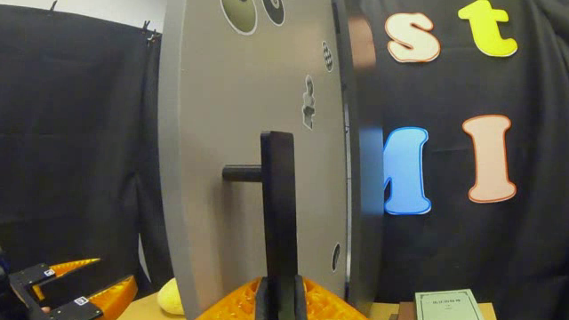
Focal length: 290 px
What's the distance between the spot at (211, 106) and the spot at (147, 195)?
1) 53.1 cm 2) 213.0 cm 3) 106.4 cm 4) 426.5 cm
3
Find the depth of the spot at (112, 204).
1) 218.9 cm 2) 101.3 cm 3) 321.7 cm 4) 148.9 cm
2
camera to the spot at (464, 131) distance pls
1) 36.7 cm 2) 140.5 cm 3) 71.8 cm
3
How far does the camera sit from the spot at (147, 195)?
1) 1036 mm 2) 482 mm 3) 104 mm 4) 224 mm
1
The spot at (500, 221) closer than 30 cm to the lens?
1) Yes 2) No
2
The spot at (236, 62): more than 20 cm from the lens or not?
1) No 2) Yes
1
